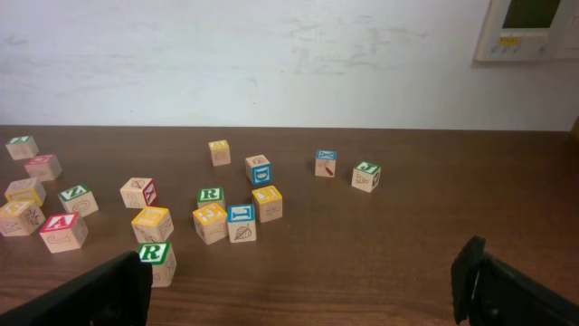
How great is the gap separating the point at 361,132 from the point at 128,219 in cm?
44.3

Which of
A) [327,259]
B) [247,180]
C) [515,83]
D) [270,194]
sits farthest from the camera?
[515,83]

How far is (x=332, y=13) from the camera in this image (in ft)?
1.689

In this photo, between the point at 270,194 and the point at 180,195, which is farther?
the point at 180,195

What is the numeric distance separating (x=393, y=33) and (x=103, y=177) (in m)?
0.550

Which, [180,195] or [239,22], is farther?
[239,22]

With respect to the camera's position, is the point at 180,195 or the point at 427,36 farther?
the point at 427,36

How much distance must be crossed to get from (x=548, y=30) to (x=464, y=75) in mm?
142

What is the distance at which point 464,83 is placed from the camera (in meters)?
0.570

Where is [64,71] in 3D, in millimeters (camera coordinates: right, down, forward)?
(-446, -180, 583)

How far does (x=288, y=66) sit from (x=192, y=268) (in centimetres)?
40.5

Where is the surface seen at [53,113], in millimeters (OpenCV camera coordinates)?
(-505, -105, 630)

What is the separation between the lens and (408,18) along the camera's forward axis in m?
0.515

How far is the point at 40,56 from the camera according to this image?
569 millimetres

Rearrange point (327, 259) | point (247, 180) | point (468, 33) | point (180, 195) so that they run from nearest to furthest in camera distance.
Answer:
point (327, 259), point (180, 195), point (247, 180), point (468, 33)

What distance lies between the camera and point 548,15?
499mm

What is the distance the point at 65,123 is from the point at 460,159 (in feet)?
2.643

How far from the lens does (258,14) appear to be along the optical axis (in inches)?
20.49

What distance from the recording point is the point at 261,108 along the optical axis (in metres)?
0.609

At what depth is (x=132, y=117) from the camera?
2.062 ft

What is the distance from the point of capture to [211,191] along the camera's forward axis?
37.1 cm

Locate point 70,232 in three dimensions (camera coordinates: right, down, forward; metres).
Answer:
(-0.235, 0.076, 0.316)

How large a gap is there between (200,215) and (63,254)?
0.511ft
